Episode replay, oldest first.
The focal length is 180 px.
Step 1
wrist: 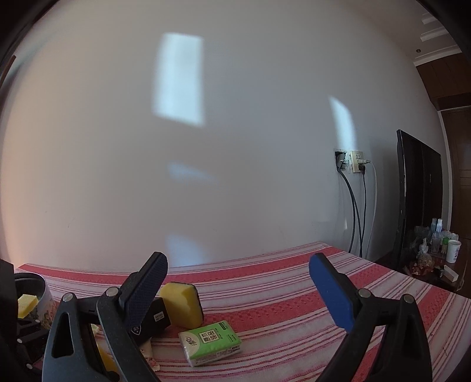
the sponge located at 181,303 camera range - 20 cm
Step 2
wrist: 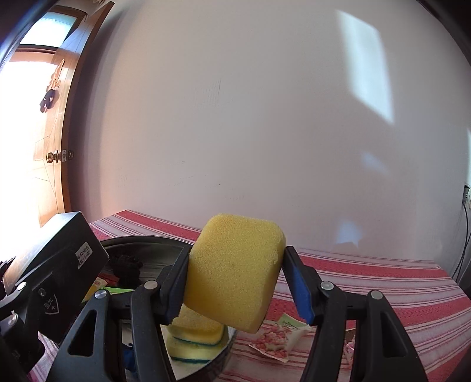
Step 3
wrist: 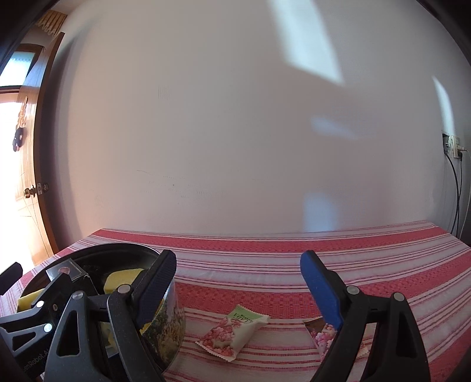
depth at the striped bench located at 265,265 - 29 cm
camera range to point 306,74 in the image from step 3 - 30 cm
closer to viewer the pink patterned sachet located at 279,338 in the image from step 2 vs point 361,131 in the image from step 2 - The pink patterned sachet located at 279,338 in the image from step 2
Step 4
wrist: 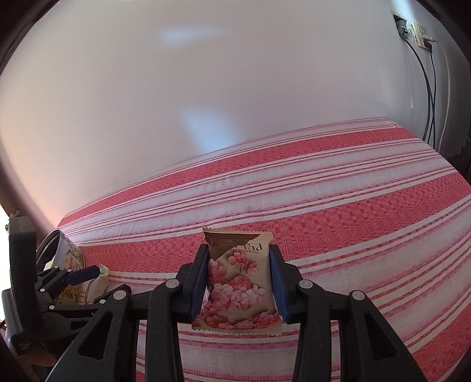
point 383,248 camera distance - 12 cm
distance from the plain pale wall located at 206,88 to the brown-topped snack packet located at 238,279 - 31 cm
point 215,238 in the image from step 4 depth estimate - 12 cm
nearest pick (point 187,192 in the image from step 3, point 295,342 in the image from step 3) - Point 295,342 in the image from step 3
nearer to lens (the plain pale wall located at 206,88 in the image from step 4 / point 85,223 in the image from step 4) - The plain pale wall located at 206,88 in the image from step 4
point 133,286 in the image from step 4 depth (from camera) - 17 cm
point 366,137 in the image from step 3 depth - 31 cm
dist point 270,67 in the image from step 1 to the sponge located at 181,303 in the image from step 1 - 63 cm
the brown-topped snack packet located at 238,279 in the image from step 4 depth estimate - 10 cm
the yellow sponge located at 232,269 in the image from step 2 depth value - 10 cm
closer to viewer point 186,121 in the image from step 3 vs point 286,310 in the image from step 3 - Point 286,310 in the image from step 3
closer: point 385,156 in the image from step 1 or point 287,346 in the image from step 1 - Point 287,346 in the image from step 1
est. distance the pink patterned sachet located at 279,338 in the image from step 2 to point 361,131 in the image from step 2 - 43 cm
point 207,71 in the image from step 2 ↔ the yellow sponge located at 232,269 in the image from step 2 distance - 49 cm
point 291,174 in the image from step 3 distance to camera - 37 cm
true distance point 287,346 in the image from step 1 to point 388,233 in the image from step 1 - 82 cm
